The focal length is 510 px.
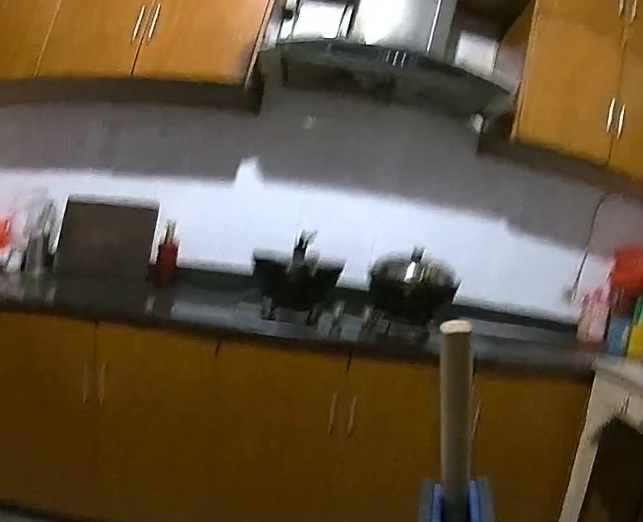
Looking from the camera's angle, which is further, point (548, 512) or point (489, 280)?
point (489, 280)

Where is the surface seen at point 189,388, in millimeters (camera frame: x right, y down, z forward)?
(-400, 353, 1443)

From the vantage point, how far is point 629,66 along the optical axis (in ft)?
5.46

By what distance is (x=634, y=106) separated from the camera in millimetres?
1672

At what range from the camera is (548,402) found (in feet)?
4.86

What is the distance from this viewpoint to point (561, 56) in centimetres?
165.8

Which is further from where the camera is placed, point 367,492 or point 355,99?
point 355,99

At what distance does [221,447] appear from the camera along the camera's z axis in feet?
4.77

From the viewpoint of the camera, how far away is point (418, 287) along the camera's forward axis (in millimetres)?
1660

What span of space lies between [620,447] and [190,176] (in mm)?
1945

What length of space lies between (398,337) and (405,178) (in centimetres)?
76.4

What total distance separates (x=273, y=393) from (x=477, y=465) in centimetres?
69.6

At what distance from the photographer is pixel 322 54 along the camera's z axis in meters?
1.57

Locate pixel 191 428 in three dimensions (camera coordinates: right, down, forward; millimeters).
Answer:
(-410, 476, 1449)

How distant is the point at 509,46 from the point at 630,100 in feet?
1.73

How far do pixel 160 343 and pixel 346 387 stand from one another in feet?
1.86

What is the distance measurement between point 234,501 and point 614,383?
49.13 inches

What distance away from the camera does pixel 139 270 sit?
76.74 inches

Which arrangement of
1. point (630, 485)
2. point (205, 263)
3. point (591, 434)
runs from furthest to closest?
point (205, 263), point (630, 485), point (591, 434)

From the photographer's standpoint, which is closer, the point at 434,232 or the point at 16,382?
the point at 16,382

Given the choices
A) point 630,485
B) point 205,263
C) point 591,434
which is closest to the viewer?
point 591,434

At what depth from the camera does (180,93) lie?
180.0 centimetres

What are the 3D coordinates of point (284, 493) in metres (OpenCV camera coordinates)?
(-0.141, 0.705, 1.471)
